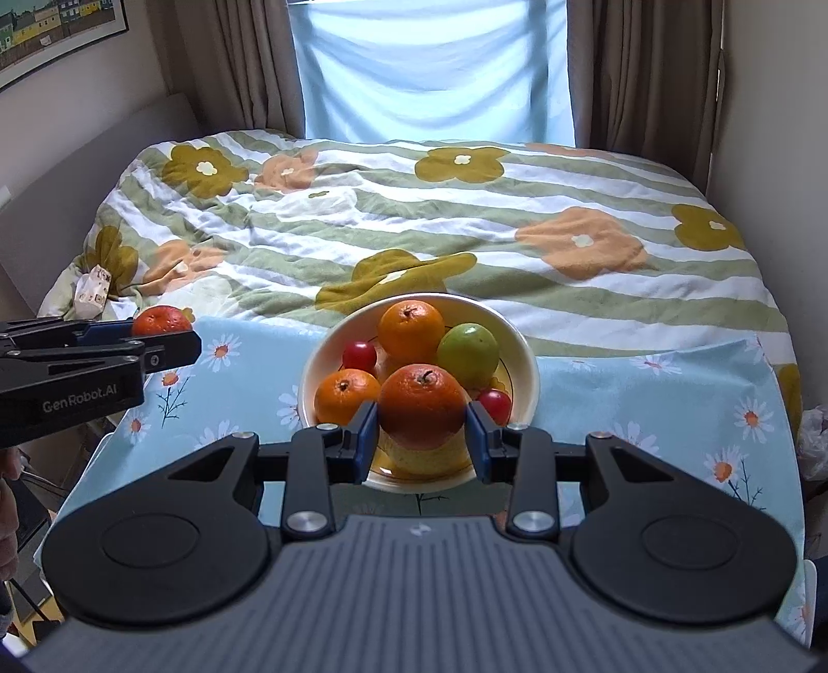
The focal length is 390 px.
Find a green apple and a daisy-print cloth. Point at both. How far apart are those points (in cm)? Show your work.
Green apple: pixel (467, 351), depth ≈ 30.8 cm
Daisy-print cloth: pixel (705, 410), depth ≈ 28.2 cm
Difference across the image ≈ 23.9 cm
Depth difference = 30.8 - 28.2 = 2.6 cm
Distance = √(difference across the image² + depth difference²) = √(23.9² + 2.6²) = 24.0 cm
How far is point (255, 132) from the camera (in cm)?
136.9
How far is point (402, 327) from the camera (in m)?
0.332
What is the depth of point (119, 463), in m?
0.292
